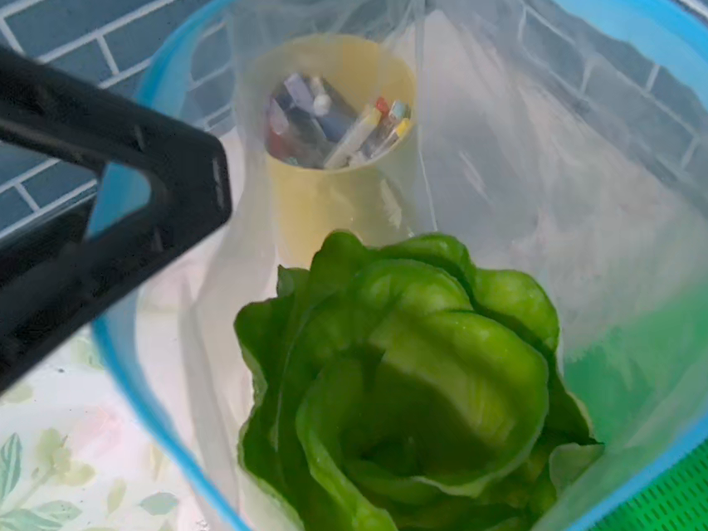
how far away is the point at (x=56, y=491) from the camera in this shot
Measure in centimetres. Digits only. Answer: 40.3
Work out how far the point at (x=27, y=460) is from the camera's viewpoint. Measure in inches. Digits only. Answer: 16.5
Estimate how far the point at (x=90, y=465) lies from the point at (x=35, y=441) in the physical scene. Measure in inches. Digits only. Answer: 1.9
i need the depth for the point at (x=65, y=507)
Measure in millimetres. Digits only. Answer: 396
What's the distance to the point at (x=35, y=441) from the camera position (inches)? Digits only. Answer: 16.8
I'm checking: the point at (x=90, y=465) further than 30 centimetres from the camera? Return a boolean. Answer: true
